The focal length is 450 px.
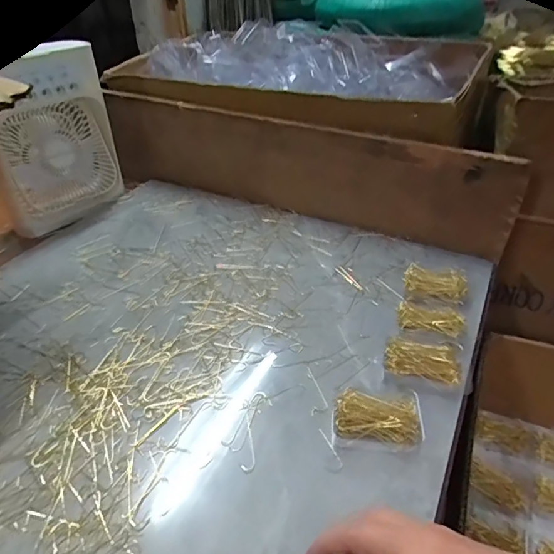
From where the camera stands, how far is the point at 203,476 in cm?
36.8

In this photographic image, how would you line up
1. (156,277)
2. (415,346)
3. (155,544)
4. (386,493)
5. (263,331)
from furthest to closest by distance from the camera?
(156,277), (263,331), (415,346), (386,493), (155,544)

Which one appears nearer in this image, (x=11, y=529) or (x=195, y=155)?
(x=11, y=529)

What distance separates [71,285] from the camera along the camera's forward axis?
22.98 inches

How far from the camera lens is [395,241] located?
664 millimetres

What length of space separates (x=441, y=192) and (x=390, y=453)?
15.58 inches

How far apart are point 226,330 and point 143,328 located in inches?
3.79

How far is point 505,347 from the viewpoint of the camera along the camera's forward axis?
0.610 meters

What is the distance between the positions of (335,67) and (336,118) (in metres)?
0.102

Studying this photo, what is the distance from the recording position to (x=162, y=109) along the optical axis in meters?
0.761

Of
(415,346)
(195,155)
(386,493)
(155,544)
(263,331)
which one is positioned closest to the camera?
(155,544)

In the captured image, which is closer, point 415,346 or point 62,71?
point 415,346

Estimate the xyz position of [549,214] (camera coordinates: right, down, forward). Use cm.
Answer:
(43.1, -10.0, 70.8)

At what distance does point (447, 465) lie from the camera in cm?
37.3

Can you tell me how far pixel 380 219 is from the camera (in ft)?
2.398

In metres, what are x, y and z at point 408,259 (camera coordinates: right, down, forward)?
(0.187, -0.025, 0.638)

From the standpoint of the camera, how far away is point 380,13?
1.107 m

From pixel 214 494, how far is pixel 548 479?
48.0cm

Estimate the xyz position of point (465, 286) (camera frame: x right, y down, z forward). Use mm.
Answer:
(230, 11, 546)

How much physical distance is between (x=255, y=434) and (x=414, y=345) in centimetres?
18.7

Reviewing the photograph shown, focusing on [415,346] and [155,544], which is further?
[415,346]

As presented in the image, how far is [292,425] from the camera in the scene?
1.345ft

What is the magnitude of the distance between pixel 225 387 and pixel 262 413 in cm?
4.8
